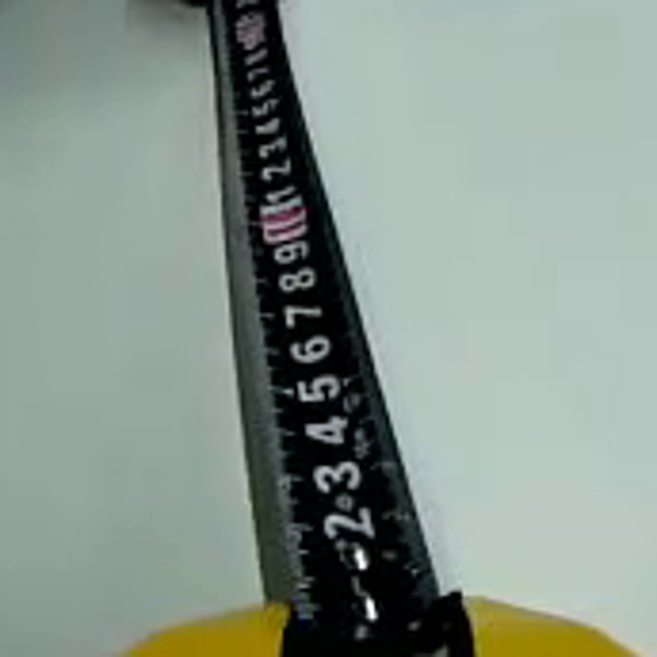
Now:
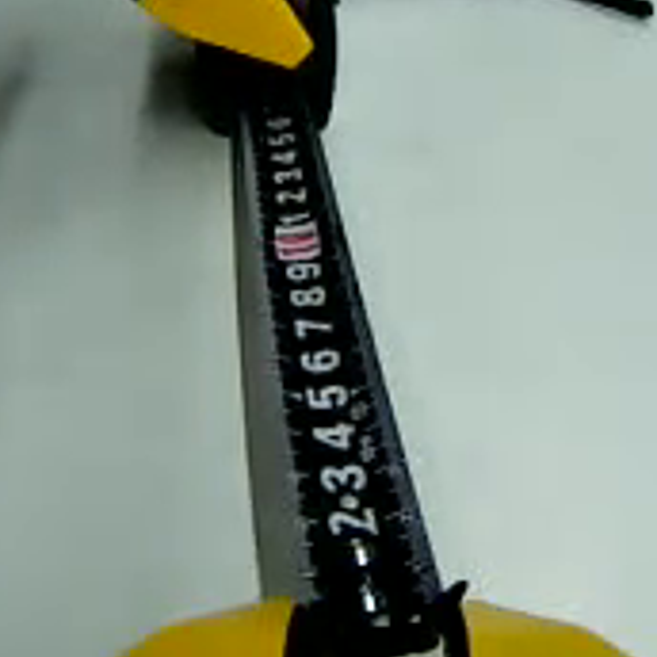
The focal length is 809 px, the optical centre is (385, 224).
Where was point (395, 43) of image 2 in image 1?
out of view
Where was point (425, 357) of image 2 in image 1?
[377, 164]
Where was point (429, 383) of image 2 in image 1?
[381, 183]
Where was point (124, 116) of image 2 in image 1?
[111, 5]
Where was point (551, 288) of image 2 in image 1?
[487, 115]
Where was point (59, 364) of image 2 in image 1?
[60, 184]
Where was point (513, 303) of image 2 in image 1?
[453, 126]
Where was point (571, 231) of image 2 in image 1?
[504, 75]
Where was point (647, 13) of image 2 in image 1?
out of view
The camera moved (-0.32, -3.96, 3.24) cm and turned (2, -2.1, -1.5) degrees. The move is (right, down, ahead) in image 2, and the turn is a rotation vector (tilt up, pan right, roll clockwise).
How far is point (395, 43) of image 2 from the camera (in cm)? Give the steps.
Match in image 1: out of view, so can't triangulate
Depth ≈ 30.4 cm
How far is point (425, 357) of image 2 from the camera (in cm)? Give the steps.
Match in image 1: (377, 164)
Lens distortion: small
With the camera's turn undone = (377, 164) rotated by (-2, 2.1, 1.5) degrees = (408, 193)
Shift in y = 193 − 357 = -164 px
Pixels from centre = 193 − 224 = -31 px
Depth = (focal length × move down − pixels from centre × move ahead) ÷ shift = (809 × (-3.96) − (-31) × 3.24) ÷ (-164) = (-3203.64 − (-100.44)) ÷ (-164) = -3103.2 ÷ (-164) = 18.9 cm
